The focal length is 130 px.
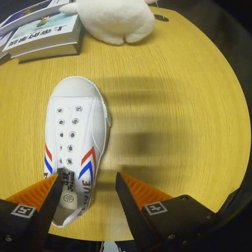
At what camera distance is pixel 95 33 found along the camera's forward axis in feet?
0.653

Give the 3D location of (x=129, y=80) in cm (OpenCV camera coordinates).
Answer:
(0.9, -8.8, 21.6)

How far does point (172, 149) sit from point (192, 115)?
7.7cm

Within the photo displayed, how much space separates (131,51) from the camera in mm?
226

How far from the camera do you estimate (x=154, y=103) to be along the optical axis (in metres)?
0.214

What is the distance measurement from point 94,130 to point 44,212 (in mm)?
112

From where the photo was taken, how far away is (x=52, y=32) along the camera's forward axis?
150 mm

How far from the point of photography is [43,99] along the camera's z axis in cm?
20.5

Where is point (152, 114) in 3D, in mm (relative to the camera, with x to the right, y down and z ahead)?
(44, -21, 211)

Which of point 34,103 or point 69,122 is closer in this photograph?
point 69,122

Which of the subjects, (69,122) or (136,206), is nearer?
(136,206)

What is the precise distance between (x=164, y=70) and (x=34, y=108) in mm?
259

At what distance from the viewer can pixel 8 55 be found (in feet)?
0.707

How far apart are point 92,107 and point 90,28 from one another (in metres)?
0.198

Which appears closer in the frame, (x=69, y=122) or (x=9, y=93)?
(x=69, y=122)

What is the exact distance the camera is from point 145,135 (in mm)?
206

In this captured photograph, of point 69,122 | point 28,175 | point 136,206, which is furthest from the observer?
point 28,175

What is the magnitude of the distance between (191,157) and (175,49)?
0.251m

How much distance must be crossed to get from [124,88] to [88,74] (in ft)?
0.231

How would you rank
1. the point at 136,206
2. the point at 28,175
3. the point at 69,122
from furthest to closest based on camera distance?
1. the point at 28,175
2. the point at 69,122
3. the point at 136,206

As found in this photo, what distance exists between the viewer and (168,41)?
237 millimetres

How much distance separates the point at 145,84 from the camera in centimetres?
21.7

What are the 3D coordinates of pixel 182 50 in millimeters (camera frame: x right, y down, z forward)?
(144, -188, 236)
